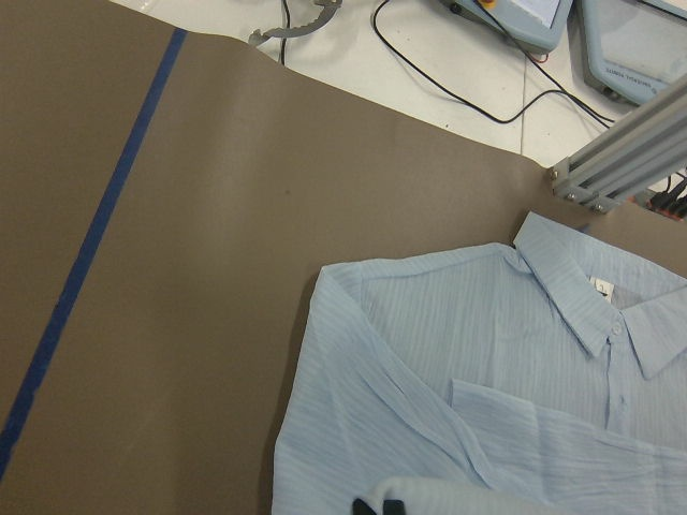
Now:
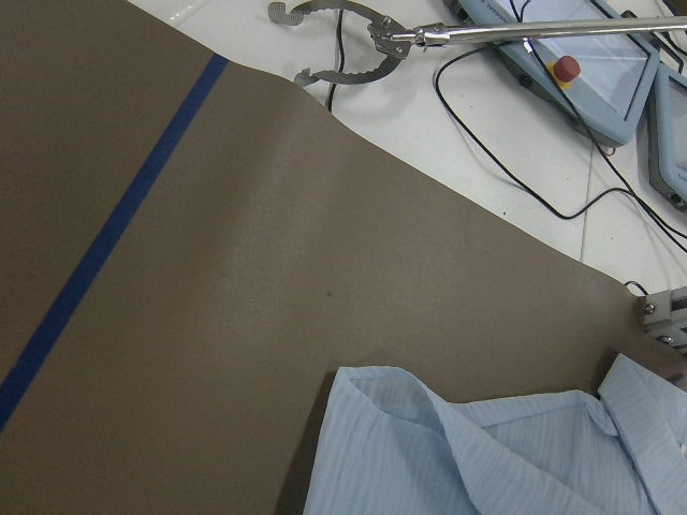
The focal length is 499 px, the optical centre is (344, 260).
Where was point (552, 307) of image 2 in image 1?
[471, 184]
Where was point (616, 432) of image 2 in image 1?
[529, 270]
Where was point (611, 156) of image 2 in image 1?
[544, 62]
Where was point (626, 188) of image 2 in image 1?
[559, 88]
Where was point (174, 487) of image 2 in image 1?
[195, 324]
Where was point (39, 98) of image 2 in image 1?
[56, 80]
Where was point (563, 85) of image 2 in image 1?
[487, 6]
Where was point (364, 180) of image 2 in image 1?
[305, 107]
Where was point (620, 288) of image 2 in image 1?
[532, 163]
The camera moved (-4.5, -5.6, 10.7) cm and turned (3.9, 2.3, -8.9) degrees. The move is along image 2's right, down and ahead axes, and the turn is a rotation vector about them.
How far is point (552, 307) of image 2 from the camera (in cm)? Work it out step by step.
In image 1: (471, 184)
Lens distortion: small
With the camera's turn undone = (471, 184) rotated by (-3.9, -2.3, 8.9) degrees = (457, 238)
Disparity in x = 457 - 552 = -95 px
Pixels from centre = 457 - 344 = 113 px
Depth = (focal length * move right - pixels from centre * move ahead) / disparity = (499 * (-4.5) - 113 * 10.7) / (-95) = (-2245.5 - 1209.1) / (-95) = -3454.6 / (-95) = 36.4 cm
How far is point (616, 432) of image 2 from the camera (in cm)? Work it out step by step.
In image 1: (529, 270)
Lens distortion: small
With the camera's turn undone = (529, 270) rotated by (-3.9, -2.3, 8.9) degrees = (501, 330)
Disparity in x = 501 - 616 = -115 px
Pixels from centre = 501 - 344 = 157 px
Depth = (focal length * move right - pixels from centre * move ahead) / disparity = (499 * (-4.5) - 157 * 10.7) / (-115) = (-2245.5 - 1679.9) / (-115) = -3925.4 / (-115) = 34.1 cm
